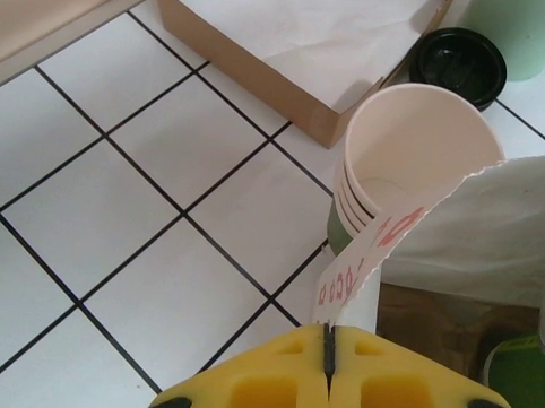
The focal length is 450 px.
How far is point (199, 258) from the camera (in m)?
0.352
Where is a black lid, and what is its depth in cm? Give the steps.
Location: (457, 60)
Opposite edges: (416, 44), (504, 82)
Size in pixels = √((504 − 416)² + (82 − 44)²) = 96 px
Physical size ≈ 9.2 cm
Distance = focal length × physical size / size in pixels = 450 × 9.2 / 96 = 43.1 cm
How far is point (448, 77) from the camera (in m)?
0.437
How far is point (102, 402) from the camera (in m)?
0.304
